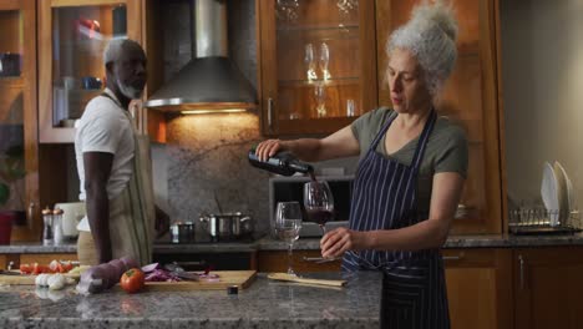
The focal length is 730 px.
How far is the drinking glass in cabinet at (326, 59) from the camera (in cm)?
364.3
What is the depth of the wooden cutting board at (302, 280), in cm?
178.3
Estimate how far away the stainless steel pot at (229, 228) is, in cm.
346.7
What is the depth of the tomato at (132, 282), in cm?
170.7
